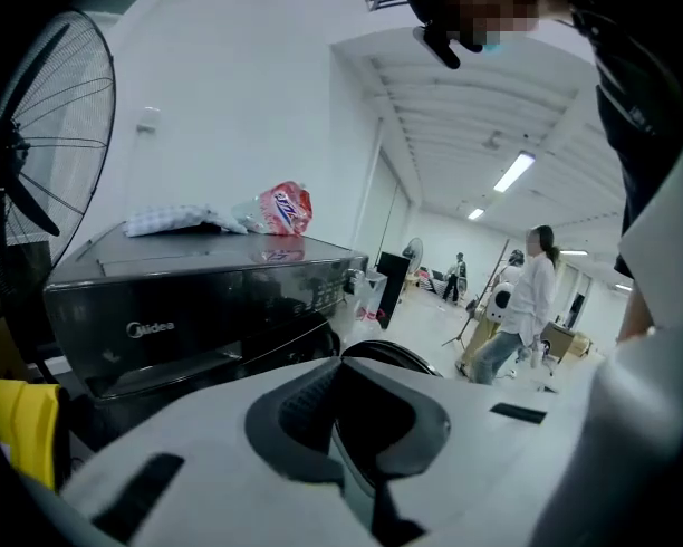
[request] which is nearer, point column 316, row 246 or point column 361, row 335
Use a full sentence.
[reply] Of point column 316, row 246 and point column 361, row 335, nearest the camera position is point column 316, row 246.
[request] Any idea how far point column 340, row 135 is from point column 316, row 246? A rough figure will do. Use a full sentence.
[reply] The 3D distance between point column 340, row 135 and point column 316, row 246 comes to 1.43 m.
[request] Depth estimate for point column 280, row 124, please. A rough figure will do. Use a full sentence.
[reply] The range from the camera to point column 280, row 124 is 0.80 m.
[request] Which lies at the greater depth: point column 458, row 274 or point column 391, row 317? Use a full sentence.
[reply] Measured from the camera, the farther of point column 458, row 274 and point column 391, row 317 is point column 458, row 274.
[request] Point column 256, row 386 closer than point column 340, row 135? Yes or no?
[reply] yes
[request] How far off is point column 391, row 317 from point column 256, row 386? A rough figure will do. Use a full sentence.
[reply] The estimated distance from point column 391, row 317 to point column 256, row 386 is 2.37 m.
